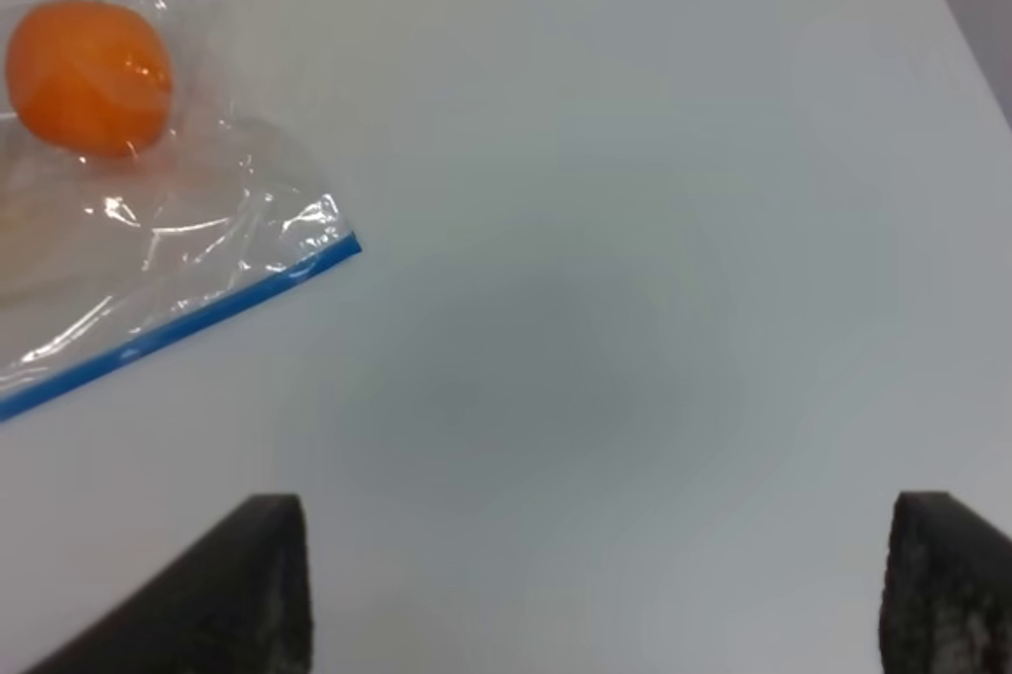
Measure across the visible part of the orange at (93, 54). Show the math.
Physical span ~ 7.0 cm
Opposite edges: (75, 148), (104, 3)
Apparent span = sqrt((104 - 75)**2 + (148 - 3)**2) = 148 px
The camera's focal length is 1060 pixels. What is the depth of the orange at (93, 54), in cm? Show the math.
Depth = focal length * physical span / apparent span = 1060 * 7.0 / 148 = 50.1 cm
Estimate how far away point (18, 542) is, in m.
0.410
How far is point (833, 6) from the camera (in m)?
0.603
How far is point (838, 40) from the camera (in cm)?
58.4
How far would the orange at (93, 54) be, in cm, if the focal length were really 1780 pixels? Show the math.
Depth = focal length * physical span / apparent span = 1780 * 7.0 / 148 = 84.2 cm
